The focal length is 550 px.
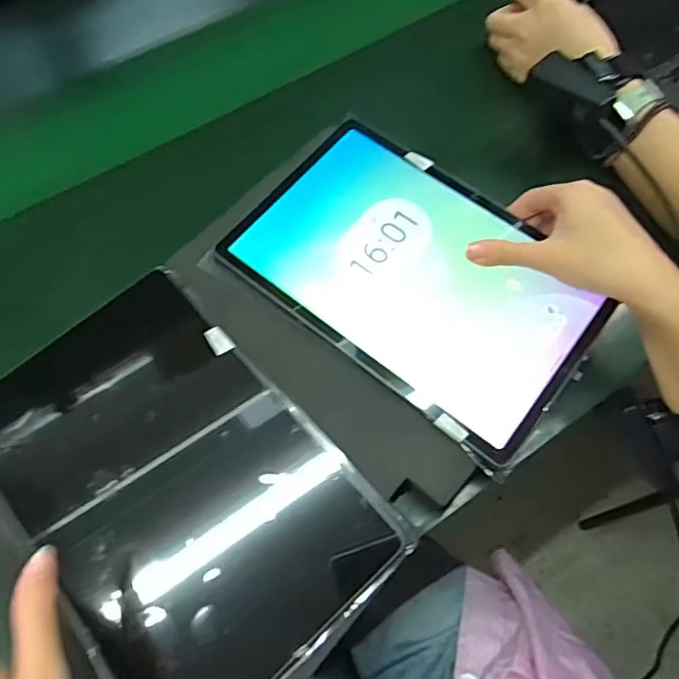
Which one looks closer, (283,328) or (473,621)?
(283,328)

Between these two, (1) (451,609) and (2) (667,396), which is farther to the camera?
(1) (451,609)

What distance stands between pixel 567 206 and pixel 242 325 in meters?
0.235

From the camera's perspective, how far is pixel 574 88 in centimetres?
42.6

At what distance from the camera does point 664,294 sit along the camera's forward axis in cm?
32.8

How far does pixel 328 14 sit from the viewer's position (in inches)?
30.78

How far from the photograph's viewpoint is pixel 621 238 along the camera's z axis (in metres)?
0.341

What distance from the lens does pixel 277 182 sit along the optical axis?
0.439m

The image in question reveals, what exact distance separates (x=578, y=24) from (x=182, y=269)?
15.22 inches

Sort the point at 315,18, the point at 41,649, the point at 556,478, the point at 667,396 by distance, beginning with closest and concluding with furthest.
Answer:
1. the point at 41,649
2. the point at 667,396
3. the point at 315,18
4. the point at 556,478

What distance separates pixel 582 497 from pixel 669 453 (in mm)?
781

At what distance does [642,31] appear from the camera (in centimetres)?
60.2

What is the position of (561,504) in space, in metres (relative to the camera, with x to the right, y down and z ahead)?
(0.442, 0.329, 1.092)

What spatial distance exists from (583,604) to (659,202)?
2.851ft

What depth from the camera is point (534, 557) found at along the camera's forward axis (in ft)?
3.482

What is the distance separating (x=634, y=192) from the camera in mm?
449

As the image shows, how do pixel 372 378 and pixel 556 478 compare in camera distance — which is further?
pixel 556 478

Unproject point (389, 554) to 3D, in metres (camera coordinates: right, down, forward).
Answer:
(0.029, 0.126, 0.320)

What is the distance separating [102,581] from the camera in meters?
0.311

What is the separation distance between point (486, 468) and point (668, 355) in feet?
0.443

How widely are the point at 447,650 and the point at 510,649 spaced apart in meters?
0.055

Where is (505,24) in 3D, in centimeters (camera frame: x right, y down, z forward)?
(15.2, -28.8, 50.1)

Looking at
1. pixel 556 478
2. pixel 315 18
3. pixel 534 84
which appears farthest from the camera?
pixel 556 478
